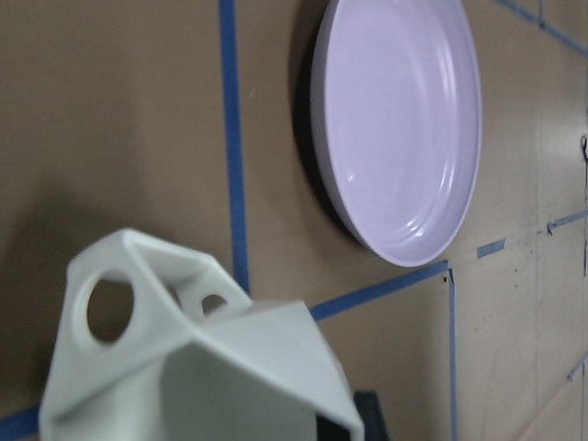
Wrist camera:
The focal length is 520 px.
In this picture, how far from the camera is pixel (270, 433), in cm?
about 17.7 cm
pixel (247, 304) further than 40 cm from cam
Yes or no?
no
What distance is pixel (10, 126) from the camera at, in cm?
about 17.8 cm
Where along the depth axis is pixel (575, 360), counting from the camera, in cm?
about 78.3 cm
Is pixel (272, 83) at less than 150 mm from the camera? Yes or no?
no
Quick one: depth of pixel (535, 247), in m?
about 0.613 m
